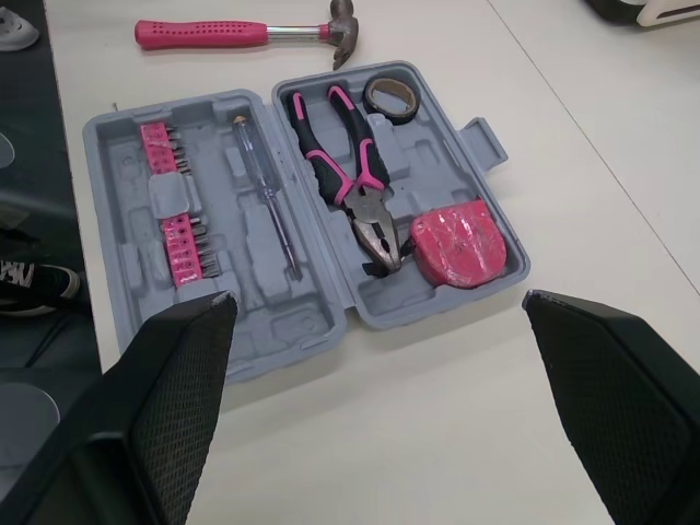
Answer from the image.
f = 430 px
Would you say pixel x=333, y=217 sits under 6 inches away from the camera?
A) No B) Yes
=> A
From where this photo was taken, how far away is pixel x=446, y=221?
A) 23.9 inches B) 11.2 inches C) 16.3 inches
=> B
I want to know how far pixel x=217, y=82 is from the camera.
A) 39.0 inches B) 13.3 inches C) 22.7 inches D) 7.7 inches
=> B
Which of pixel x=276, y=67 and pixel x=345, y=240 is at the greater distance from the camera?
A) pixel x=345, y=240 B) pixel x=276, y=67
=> B
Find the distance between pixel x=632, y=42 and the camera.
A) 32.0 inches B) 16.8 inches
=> B
